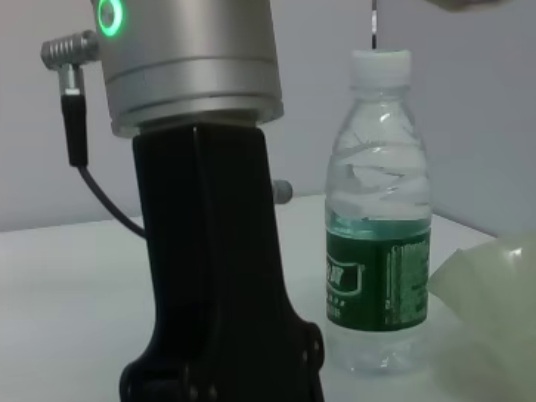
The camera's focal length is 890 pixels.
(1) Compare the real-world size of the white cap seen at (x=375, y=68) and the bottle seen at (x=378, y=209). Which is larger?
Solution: The bottle
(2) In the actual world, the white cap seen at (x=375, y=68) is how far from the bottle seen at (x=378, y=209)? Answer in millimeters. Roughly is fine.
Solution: ~72 mm
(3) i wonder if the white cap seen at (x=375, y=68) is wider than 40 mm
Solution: No
